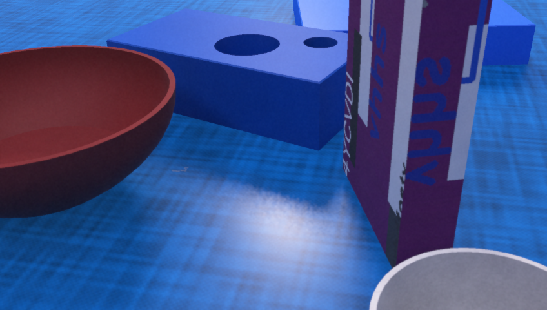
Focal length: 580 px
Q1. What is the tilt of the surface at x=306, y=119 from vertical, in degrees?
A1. 0°

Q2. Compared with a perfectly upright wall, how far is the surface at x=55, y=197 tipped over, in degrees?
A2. 34°

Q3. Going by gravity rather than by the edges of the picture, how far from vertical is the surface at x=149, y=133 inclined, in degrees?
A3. 11°

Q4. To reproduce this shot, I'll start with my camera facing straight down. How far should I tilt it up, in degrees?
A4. 60°

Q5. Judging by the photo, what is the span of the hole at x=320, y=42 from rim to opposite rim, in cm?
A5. 1.4 cm

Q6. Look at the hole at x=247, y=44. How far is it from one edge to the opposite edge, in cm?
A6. 2.7 cm

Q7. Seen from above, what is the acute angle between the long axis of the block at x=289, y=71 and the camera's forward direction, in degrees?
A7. 58°

